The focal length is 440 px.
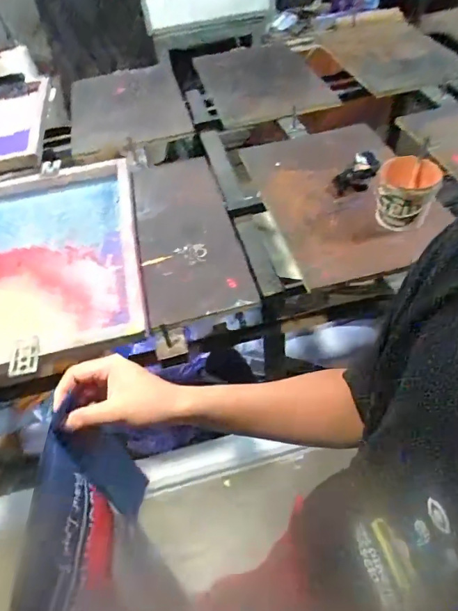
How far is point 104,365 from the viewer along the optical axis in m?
0.46

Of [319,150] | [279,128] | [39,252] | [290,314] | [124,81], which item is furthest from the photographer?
[124,81]

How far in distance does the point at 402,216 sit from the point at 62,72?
2272 mm

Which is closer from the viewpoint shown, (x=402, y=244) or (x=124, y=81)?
(x=402, y=244)

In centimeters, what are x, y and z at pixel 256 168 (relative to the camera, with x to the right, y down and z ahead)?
(9.1, -45.1, 144.6)

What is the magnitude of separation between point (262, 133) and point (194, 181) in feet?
1.17

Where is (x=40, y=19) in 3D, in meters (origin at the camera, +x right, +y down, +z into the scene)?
(-0.919, -1.395, 2.141)

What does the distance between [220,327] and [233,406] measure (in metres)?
0.62

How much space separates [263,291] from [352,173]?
0.41 meters

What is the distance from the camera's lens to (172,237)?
122.6 cm

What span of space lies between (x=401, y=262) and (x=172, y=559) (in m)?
1.16

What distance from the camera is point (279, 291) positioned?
1063 millimetres

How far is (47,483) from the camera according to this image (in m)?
1.02

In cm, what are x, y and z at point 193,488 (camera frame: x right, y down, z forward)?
(-12.5, 63.5, 152.4)

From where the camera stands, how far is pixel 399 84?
61.50 inches

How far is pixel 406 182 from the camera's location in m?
1.06

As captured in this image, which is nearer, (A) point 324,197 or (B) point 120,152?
(A) point 324,197

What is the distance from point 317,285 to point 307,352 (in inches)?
26.43

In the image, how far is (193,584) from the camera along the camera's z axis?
1395mm

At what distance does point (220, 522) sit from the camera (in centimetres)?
149.4

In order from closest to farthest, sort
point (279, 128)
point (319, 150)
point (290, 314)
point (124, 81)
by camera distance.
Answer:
1. point (290, 314)
2. point (319, 150)
3. point (279, 128)
4. point (124, 81)

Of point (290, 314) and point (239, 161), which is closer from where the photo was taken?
point (290, 314)

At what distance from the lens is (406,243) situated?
104.5 centimetres
